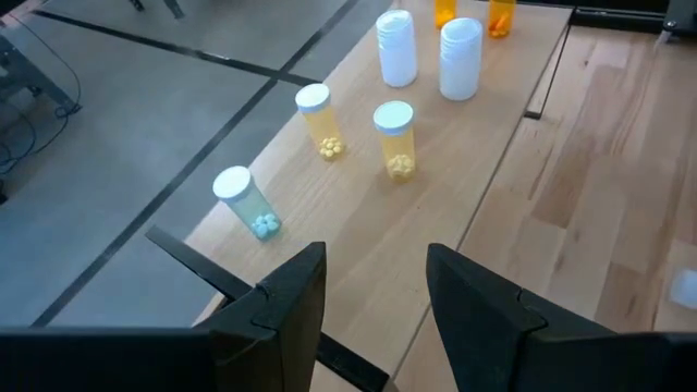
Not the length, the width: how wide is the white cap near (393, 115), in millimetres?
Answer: Approx. 25 mm.
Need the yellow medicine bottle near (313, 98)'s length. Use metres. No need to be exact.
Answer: Approx. 0.07 m.
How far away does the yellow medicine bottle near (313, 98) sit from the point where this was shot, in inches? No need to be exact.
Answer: Approx. 10 in.
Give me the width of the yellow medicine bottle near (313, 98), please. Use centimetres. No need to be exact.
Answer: Approx. 2 cm.
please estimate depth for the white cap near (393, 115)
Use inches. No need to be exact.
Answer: Approx. 9 in.
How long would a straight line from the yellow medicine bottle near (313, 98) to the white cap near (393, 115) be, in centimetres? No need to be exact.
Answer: Approx. 7 cm.
